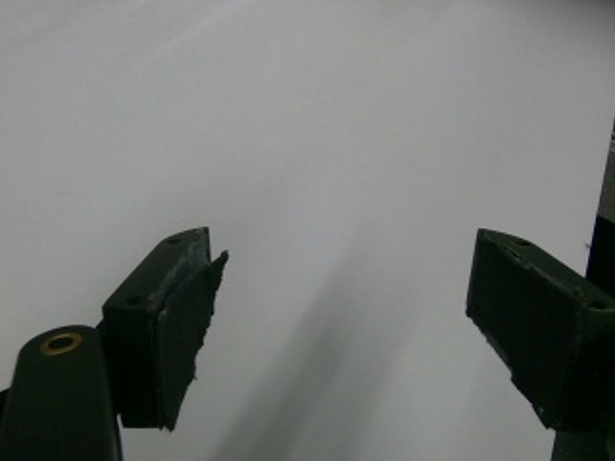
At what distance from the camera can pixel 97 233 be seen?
0.184m

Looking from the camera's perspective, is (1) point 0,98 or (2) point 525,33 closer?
(1) point 0,98

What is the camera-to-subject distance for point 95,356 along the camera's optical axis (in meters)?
0.064

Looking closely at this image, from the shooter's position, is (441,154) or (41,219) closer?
(41,219)

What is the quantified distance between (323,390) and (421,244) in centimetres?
8.5

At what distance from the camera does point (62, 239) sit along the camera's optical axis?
18.1 centimetres

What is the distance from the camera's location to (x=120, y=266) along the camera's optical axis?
0.582 feet

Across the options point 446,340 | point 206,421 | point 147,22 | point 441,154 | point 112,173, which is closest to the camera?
point 206,421

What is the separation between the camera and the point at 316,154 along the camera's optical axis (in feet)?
0.735

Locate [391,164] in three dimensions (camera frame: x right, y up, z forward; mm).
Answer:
(45, 36, 227)

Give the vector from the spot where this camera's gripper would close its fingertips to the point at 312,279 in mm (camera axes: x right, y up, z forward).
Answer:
(-7, -14, 73)

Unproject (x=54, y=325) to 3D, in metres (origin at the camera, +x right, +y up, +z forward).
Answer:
(-0.099, -0.037, 0.161)

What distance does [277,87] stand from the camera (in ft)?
0.810

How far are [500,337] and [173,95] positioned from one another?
21.0cm

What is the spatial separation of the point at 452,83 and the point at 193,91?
16.3 cm

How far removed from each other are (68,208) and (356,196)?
13.6 cm

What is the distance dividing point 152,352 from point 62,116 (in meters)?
0.196

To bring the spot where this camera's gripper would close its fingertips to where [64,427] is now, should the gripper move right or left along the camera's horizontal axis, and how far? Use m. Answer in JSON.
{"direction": "left", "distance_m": 0.039}

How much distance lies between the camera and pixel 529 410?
16.9cm

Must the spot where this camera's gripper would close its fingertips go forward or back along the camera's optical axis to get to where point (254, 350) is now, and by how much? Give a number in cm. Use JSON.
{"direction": "forward", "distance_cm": 5.3}

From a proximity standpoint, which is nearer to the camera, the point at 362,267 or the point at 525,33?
the point at 362,267

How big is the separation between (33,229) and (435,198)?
0.627 feet

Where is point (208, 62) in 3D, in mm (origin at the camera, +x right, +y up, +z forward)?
(-60, 101, 251)

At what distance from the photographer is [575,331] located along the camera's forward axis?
0.069m

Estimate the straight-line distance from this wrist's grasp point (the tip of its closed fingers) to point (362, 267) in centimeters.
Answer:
8.1

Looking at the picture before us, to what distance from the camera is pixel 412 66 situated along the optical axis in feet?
0.899

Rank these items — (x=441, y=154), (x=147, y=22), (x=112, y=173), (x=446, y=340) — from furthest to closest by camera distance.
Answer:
(x=147, y=22), (x=441, y=154), (x=112, y=173), (x=446, y=340)
